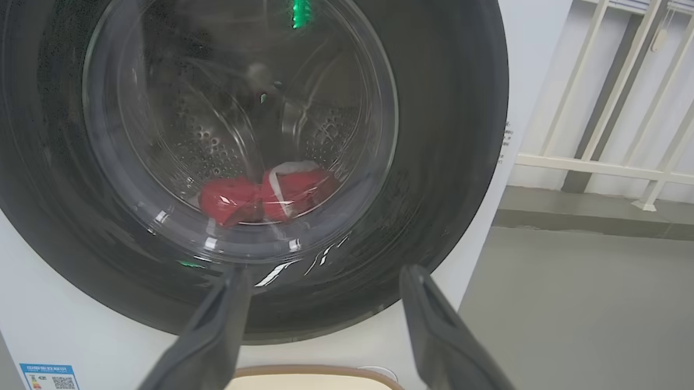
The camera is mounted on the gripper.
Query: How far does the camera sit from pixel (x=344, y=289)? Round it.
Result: 44 cm
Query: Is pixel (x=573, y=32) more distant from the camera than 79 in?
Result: Nope
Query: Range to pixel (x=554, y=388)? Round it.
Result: 76 cm
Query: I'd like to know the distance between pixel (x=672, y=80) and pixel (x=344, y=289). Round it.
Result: 169 cm
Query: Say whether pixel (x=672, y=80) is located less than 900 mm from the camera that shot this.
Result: Nope
